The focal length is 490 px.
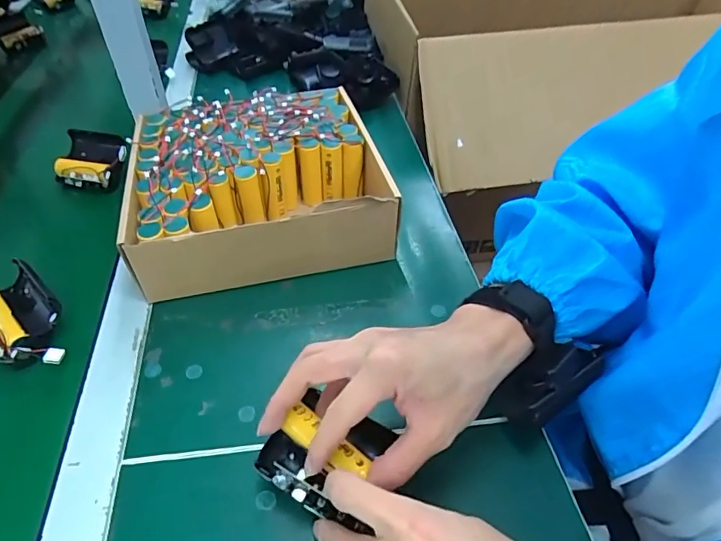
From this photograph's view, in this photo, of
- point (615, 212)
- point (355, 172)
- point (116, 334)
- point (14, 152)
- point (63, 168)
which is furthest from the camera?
point (14, 152)

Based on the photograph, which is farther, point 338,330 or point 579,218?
point 338,330

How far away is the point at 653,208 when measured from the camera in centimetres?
34.3

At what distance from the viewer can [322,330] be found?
420 mm

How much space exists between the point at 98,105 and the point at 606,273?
114.9 centimetres

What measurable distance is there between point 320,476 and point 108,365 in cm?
21.0

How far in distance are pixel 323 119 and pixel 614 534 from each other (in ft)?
1.41

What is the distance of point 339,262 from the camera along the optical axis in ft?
1.51

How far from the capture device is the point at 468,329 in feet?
1.01

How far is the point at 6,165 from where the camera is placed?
926 mm

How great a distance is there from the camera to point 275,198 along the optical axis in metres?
0.49

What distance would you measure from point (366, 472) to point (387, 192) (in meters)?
0.31

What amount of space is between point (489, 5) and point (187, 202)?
2.419 feet

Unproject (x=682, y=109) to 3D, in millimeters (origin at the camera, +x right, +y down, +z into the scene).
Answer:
(191, -96, 315)

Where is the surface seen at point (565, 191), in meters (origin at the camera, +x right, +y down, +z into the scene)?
(0.147, -0.057, 0.372)

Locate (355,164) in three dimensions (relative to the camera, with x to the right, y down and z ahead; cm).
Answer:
(-0.6, -10.7, 50.1)

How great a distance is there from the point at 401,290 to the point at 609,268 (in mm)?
171

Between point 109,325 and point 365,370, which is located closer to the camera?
point 365,370

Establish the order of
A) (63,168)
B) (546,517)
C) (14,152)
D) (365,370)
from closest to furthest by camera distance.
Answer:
1. (365,370)
2. (546,517)
3. (63,168)
4. (14,152)

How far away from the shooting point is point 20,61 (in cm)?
89.2

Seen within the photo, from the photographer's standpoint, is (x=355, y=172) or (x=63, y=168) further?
(x=63, y=168)

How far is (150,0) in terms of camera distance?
0.98 meters

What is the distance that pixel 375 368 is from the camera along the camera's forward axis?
0.27m
